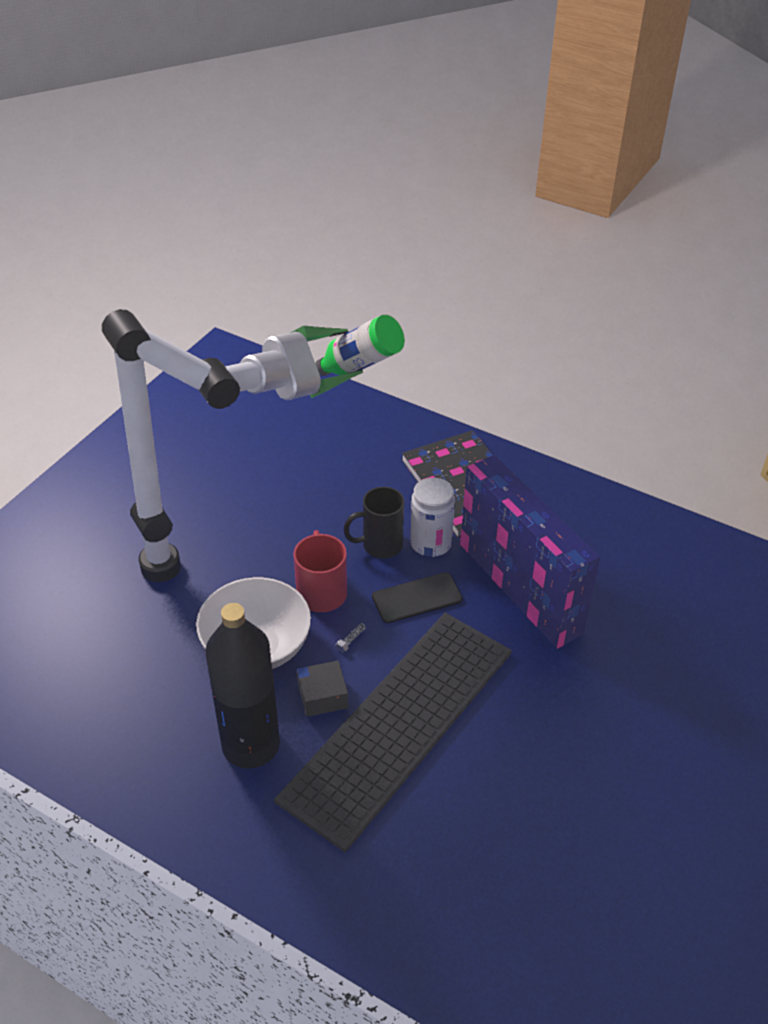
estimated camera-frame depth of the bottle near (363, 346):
180cm
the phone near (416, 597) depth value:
189cm
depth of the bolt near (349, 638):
182cm
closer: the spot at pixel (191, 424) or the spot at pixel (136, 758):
The spot at pixel (136, 758)
